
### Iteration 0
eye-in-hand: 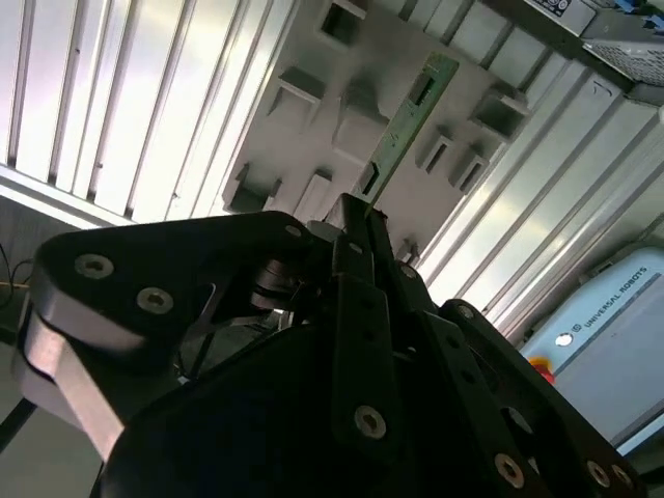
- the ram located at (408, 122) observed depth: 15.7 cm

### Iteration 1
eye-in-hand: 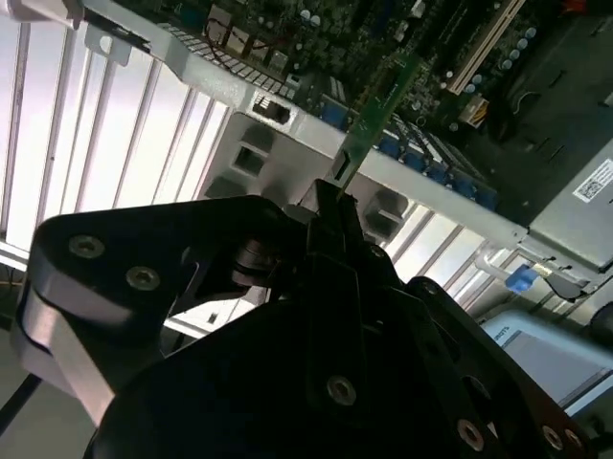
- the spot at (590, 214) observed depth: 23.1 cm
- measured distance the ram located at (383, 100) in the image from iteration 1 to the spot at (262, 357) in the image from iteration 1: 11.7 cm
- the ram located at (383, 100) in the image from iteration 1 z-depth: 15.2 cm
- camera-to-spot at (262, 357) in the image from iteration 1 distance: 7.2 cm
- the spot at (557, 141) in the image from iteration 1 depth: 24.6 cm
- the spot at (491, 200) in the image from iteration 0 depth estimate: 40.2 cm
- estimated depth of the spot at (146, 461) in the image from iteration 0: 5.3 cm
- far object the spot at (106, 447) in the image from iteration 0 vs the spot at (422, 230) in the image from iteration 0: the spot at (422, 230) in the image from iteration 0
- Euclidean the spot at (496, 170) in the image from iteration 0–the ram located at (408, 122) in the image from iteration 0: 26.5 cm
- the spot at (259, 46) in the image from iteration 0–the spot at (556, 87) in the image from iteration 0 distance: 25.5 cm
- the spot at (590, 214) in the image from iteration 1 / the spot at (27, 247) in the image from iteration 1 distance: 58.2 cm
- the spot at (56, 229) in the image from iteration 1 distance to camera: 7.4 cm
